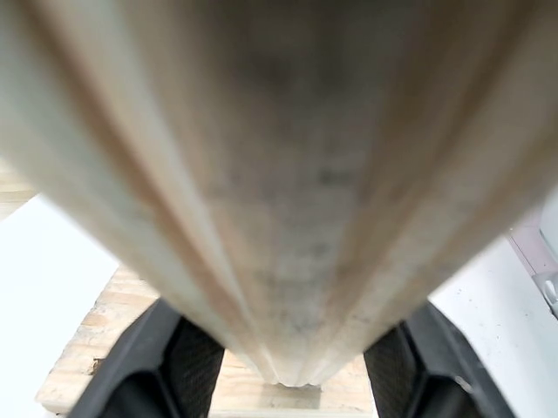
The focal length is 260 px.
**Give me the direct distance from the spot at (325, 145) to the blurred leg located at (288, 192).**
approx 0.4 inches

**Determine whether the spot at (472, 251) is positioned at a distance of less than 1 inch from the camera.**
No.

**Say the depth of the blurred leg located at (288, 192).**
Roughly 1.8 inches.

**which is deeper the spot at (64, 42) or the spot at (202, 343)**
The spot at (202, 343), I'd say.

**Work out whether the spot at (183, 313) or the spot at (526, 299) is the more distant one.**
The spot at (526, 299).

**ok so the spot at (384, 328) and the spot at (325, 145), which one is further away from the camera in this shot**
The spot at (384, 328), it's more distant.

